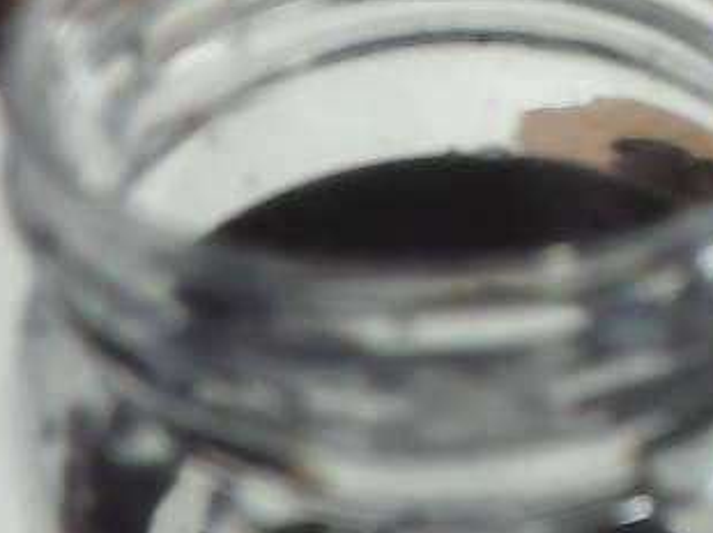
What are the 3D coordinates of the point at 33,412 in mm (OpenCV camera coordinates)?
(-67, 31, 229)

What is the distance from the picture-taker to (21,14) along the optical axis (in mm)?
327

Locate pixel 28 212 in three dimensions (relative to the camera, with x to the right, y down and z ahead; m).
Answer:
(-0.080, -0.013, 0.268)

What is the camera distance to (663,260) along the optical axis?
0.236 meters

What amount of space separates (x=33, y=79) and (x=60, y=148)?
3.3cm

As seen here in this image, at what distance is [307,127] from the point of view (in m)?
0.285

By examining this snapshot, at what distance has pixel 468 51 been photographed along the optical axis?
301 millimetres

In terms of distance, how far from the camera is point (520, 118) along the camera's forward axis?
0.925ft

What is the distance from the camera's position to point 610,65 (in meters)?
0.297

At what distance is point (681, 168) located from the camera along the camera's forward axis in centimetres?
26.7

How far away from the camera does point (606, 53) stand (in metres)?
0.299

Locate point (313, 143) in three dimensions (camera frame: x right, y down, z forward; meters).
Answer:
(-0.011, -0.033, 0.280)

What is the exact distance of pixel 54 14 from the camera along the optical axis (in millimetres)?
324
